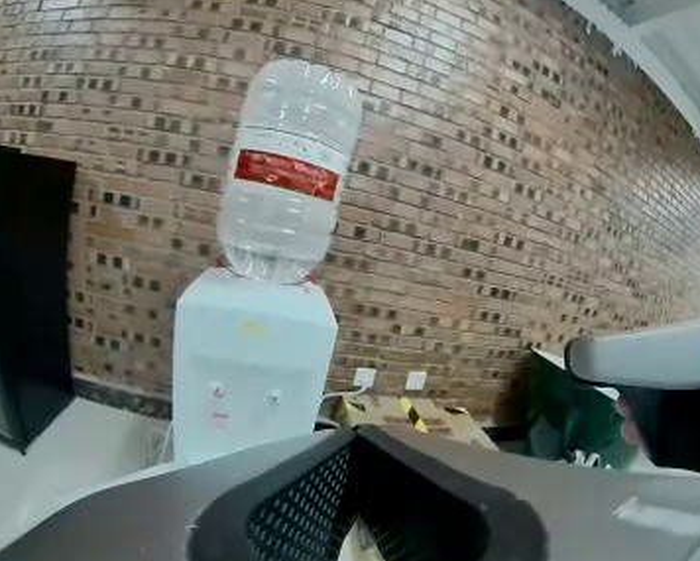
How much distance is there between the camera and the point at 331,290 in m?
1.112

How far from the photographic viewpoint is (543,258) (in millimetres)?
1257

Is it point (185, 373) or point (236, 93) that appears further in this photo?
point (236, 93)

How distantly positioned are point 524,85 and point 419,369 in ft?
4.349

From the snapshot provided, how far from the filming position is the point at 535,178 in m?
1.143

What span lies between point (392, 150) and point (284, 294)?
2.360 ft

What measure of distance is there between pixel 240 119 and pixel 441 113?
816 millimetres

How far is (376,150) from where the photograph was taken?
1005 mm

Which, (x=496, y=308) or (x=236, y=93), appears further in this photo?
(x=496, y=308)

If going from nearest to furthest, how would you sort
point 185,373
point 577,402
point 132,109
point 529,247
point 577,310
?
point 185,373 → point 132,109 → point 577,402 → point 529,247 → point 577,310

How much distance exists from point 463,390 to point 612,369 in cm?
140.0

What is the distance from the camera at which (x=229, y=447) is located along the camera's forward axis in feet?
1.882

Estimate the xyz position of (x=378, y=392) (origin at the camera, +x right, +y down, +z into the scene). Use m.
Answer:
(0.125, 0.494, 1.263)

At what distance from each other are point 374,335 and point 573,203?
1.144 metres

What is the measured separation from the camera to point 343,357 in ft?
3.909

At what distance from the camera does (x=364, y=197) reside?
3.420 feet

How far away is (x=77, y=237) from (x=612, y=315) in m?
2.731

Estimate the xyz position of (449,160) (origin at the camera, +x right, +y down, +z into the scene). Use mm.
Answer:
(382, -458, 1055)

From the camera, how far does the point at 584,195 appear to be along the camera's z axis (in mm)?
1220

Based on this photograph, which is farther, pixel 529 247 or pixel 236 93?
pixel 529 247

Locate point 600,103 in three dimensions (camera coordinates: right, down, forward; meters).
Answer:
(1.298, -0.898, 1.115)

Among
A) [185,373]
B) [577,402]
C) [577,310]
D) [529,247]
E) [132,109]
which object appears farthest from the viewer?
[577,310]

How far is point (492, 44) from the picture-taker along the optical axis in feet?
3.134
